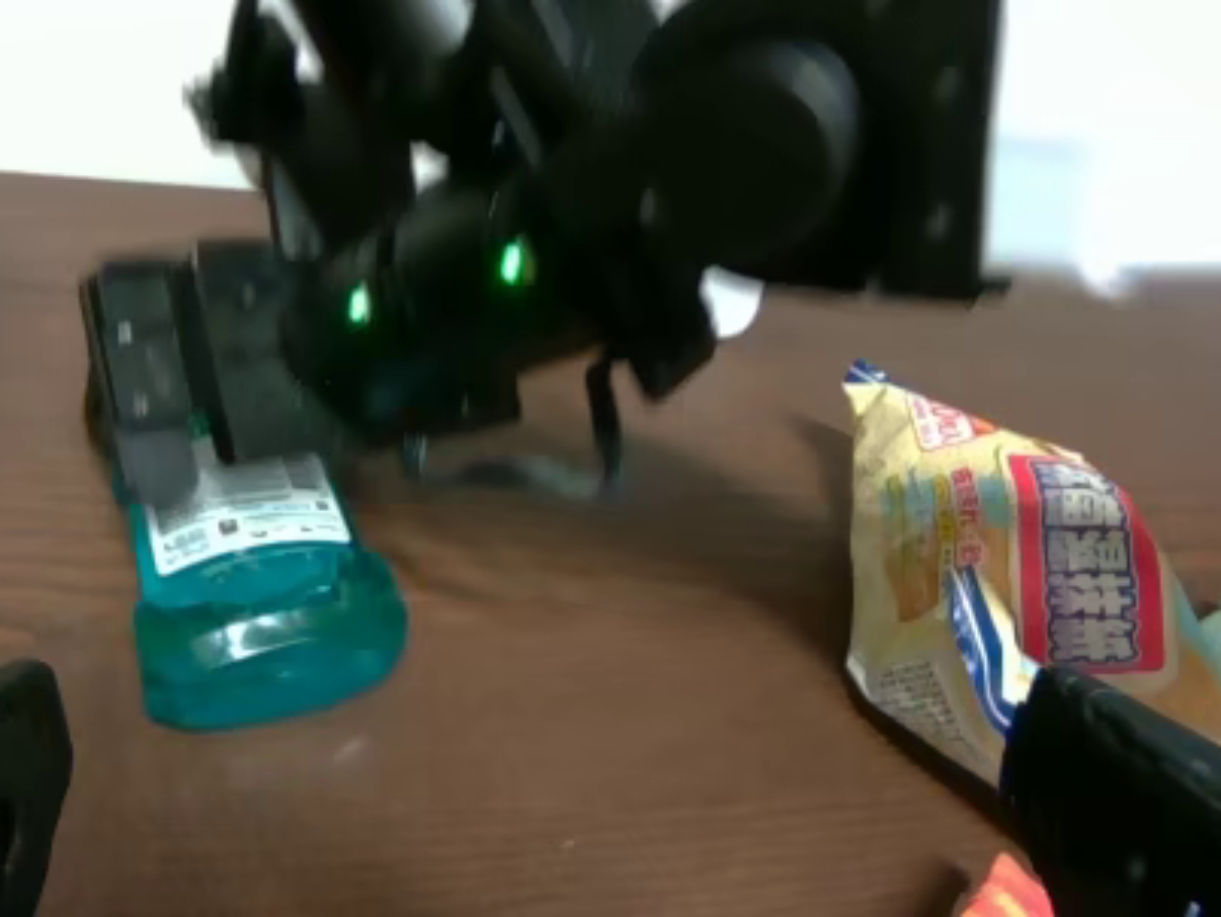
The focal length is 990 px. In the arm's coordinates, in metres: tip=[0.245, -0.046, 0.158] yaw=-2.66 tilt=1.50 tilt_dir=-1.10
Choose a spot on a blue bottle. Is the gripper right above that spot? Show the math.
Blue bottle: at (271, 608)
Where the gripper would land: below the image
Gap right in the image ≈ -0.049 m
Gap up in the image ≈ 0.136 m
Image right, in the arm's axes = (cos(yaw), sin(yaw)) = (cos(-2.66), sin(-2.66)) = (-0.886, -0.463)
Image up, in the arm's axes = (-sin(yaw), cos(yaw)) = (0.463, -0.886)
Move = gap right × image right + gap up × image up = -0.049 × (-0.886, -0.463) + 0.136 × (0.463, -0.886) = (0.106, -0.098) m
Goal = tip + move = (0.245, -0.046) + (0.106, -0.098) = (0.351, -0.144) m
Length of the move = √(0.106² + (-0.098)²) = 0.144 m
Lined up (within 0.02 m)? 0.144 ≥ 0.02, so no
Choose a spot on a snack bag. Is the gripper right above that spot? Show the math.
Snack bag: at (1022, 557)
Where the gripper would land: below the image
Gap right in the image ≈ 0.188 m
Gap up in the image ≈ 0.189 m
Image right, in the arm's axes = (cos(yaw), sin(yaw)) = (cos(-2.66), sin(-2.66)) = (-0.886, -0.463)
Image up, in the arm's axes = (-sin(yaw), cos(yaw)) = (0.463, -0.886)
Move = gap right × image right + gap up × image up = 0.188 × (-0.886, -0.463) + 0.189 × (0.463, -0.886) = (-0.079, -0.254) m
Goal = tip + move = (0.245, -0.046) + (-0.079, -0.254) = (0.166, -0.300) m
Length of the move = √((-0.079)² + (-0.254)²) = 0.266 m
Lined up (within 0.02 m)? 0.266 ≥ 0.02, so no
